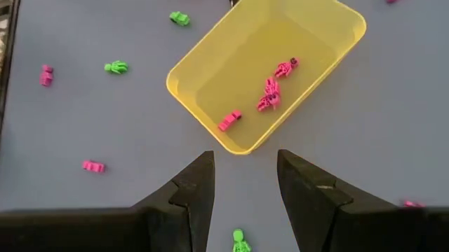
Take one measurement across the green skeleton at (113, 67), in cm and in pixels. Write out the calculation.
Real size ≈ 3.6 cm
Edge pixels: (104, 67), (127, 67)
Size in the image = 127 - 104 = 23 px
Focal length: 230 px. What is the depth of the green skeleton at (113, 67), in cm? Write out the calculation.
Depth = focal length * real size / size in the image = 230 * 3.6 / 23 = 36.0 cm
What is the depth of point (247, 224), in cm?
26.5
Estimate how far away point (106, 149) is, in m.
0.33
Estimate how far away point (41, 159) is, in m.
0.35
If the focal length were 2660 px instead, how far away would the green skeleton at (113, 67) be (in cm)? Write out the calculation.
Depth = focal length * real size / size in the image = 2660 * 3.6 / 23 = 416.3 cm
